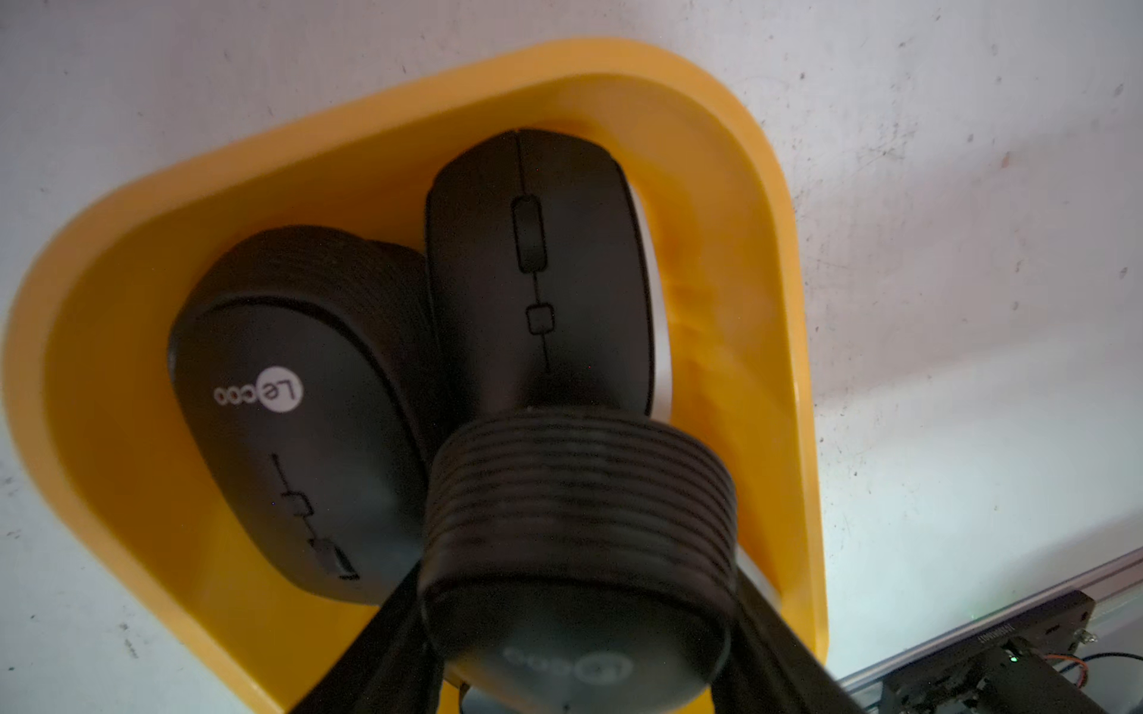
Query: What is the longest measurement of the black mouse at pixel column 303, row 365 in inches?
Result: around 3.5 in
